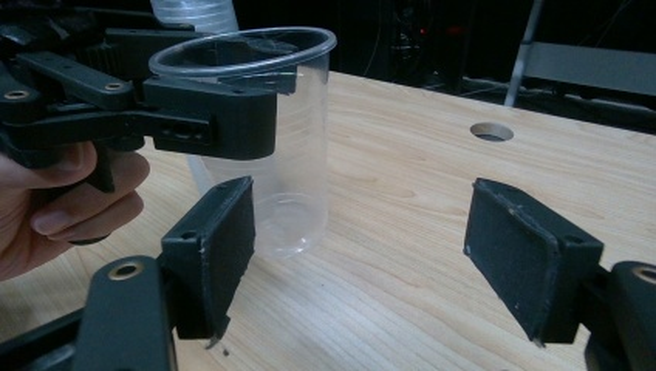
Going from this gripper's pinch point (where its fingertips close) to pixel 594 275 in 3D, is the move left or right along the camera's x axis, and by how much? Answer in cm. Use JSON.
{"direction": "right", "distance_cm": 4.2}

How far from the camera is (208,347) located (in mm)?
200

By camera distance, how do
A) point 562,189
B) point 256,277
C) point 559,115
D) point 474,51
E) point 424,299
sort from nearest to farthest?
point 424,299, point 256,277, point 562,189, point 559,115, point 474,51

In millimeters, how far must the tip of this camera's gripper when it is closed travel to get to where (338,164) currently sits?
260

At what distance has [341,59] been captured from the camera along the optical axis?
1.68 metres

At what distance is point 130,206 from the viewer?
18.2 centimetres

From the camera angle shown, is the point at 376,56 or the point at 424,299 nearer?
the point at 424,299

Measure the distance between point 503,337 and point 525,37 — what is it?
1.59 meters

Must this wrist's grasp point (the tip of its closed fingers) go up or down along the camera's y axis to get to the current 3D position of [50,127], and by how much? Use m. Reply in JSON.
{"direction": "up", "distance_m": 0.022}

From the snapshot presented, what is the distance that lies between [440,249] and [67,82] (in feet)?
0.82

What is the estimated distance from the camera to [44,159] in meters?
0.10

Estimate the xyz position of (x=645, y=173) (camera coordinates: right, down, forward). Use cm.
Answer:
(31.4, -1.1, 33.0)

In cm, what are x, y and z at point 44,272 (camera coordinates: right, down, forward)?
(-22.5, 7.0, 26.5)

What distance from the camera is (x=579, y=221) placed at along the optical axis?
282 millimetres

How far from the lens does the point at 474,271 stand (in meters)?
0.25

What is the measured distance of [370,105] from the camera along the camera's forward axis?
49.1 cm

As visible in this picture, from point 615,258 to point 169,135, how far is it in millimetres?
309

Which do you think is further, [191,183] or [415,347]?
[191,183]

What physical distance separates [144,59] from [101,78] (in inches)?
2.36

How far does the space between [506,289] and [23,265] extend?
0.23 meters

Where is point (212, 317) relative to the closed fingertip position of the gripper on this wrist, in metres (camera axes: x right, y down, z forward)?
(-0.034, 0.023, -0.039)

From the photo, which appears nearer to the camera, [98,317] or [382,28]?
[98,317]

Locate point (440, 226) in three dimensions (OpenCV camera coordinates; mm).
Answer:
(96, 35, 286)

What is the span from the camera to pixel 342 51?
1.65m

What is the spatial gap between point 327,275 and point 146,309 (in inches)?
7.96

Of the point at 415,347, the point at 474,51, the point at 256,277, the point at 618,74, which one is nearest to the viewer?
the point at 415,347

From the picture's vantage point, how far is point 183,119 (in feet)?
0.33
